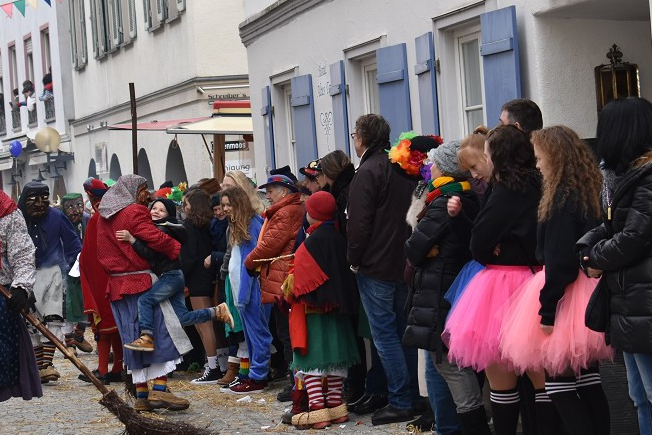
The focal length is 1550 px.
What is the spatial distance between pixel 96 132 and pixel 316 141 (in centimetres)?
1624

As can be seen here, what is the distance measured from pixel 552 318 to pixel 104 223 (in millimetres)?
5690

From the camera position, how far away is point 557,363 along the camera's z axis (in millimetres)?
7258

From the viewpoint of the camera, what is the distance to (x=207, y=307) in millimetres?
13826

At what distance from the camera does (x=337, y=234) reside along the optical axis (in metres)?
10.7

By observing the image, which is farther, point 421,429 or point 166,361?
point 166,361

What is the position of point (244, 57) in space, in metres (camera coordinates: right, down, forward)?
(-1.21, -2.38, 22.95)

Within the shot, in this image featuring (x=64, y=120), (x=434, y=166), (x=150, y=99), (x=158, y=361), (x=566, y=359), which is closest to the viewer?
(x=566, y=359)

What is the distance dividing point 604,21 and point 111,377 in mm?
6322

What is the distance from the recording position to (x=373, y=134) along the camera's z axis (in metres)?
10.3

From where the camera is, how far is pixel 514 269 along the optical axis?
7922 mm

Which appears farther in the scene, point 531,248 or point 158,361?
point 158,361

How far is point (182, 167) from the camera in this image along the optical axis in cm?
2568

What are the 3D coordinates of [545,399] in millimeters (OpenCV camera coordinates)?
(1102, 913, 7785)

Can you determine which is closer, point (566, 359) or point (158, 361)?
point (566, 359)

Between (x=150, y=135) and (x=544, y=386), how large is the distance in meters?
19.7

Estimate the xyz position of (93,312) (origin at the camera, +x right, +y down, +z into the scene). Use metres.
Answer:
(-1.98, 0.81, 13.23)

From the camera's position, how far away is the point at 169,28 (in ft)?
79.9

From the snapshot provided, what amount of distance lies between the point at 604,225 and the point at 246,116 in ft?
48.3

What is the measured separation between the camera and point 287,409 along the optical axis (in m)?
11.5

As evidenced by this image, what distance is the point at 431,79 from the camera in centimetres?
1185

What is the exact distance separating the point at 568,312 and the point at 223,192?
19.1 feet

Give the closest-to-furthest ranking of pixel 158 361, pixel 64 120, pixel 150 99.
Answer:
pixel 158 361 < pixel 150 99 < pixel 64 120
